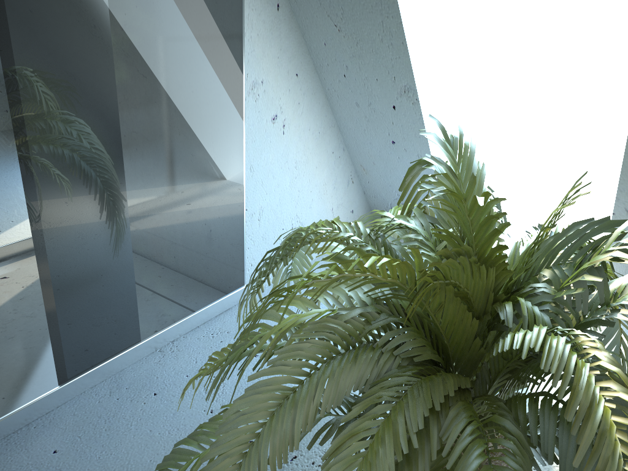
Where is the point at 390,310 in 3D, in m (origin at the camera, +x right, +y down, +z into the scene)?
(0.13, 0.13, 0.94)

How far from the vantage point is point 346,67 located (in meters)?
1.97

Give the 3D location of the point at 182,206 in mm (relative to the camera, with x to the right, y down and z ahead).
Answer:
(-413, -91, 1705)

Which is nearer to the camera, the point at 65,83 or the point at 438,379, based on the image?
the point at 438,379

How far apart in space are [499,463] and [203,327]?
1.14 meters

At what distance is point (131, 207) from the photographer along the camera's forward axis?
1.55 m

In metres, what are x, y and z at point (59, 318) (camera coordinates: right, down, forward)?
(-0.68, 0.22, 1.45)

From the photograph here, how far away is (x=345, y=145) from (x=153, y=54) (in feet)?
3.62

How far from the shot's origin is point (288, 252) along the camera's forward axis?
1.07 m

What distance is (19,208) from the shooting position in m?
1.28

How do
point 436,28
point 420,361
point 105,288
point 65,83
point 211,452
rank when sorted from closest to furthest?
point 211,452 < point 420,361 < point 65,83 < point 105,288 < point 436,28

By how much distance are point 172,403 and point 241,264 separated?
24.4 inches

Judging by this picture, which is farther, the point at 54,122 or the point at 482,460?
the point at 54,122

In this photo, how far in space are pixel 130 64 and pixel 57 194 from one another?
38 centimetres

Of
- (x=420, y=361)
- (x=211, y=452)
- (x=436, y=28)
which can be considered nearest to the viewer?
(x=211, y=452)

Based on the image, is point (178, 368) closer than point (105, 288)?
No

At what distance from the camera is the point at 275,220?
213cm

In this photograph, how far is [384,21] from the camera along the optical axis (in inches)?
67.1

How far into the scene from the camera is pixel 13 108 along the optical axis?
1.21 m

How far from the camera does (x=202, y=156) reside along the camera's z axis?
1.72 meters

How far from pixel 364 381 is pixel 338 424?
91mm

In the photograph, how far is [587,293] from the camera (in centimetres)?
89

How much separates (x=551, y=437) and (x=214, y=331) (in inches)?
52.6
